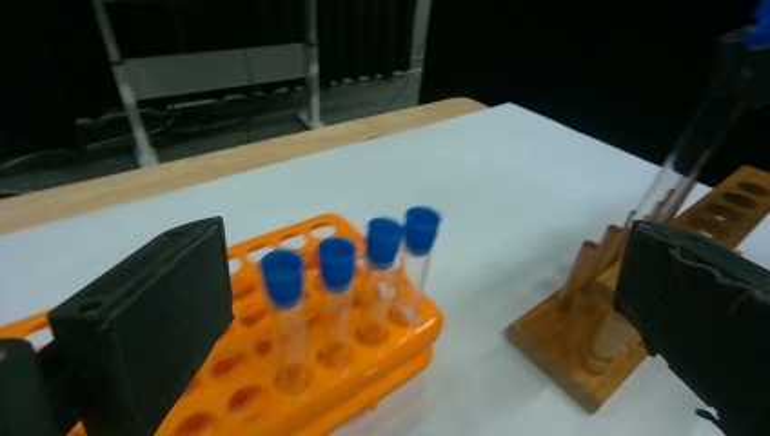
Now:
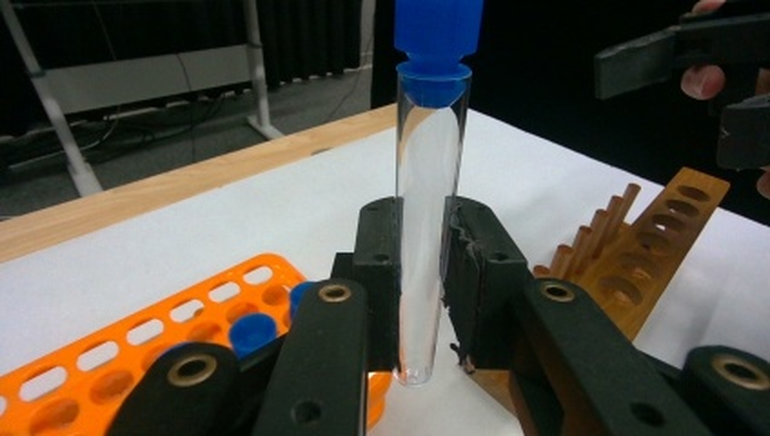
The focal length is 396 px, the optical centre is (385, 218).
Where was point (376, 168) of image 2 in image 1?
[428, 155]
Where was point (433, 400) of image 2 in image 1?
[475, 360]
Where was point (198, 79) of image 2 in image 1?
[258, 73]
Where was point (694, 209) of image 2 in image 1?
[752, 202]
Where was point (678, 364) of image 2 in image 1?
hidden
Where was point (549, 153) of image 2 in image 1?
[601, 153]
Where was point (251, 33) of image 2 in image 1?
[309, 32]
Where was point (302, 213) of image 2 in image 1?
[358, 189]
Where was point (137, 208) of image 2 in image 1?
[209, 175]
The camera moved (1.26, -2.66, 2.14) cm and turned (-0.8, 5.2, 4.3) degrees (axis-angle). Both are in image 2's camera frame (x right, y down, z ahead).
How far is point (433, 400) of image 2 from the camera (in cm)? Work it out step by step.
In image 1: (475, 360)
Lens distortion: small
Corrected for the turn = (475, 360) rotated by (0.8, -5.2, -4.3) degrees = (447, 346)
Disparity in y = 346 - 400 = -54 px
Pixels from centre = 346 - 218 = 128 px
Depth = (focal length * move down - pixels from centre * move ahead) / disparity = (396 * (-2.66) - 128 * 2.14) / (-54) = (-1053.36 - 273.92) / (-54) = -1327.28 / (-54) = 24.6 cm
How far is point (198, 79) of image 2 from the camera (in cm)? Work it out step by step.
In image 1: (258, 73)
Lens distortion: small
Corrected for the turn = (258, 73) rotated by (0.8, -5.2, -4.3) degrees = (205, 73)
Disparity in x = 205 - 198 = 7 px, too small to triangulate
Depth: about 160.3 cm
